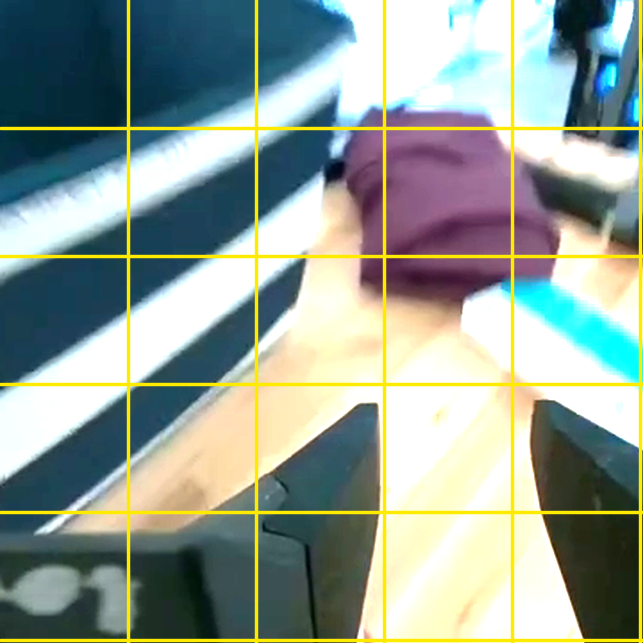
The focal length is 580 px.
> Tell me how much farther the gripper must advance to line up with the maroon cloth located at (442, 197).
Something like 17.1 in.
